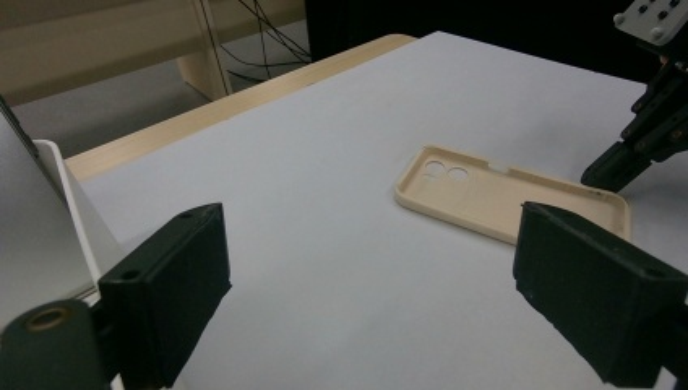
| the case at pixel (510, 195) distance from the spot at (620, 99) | 24.0 centimeters |
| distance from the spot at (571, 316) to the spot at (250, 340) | 18.1 centimeters |
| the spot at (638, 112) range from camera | 26.7 centimeters |
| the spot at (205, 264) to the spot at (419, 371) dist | 15.6 centimeters |
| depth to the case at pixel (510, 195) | 29.2 centimeters |
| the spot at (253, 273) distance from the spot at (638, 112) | 31.3 centimeters |
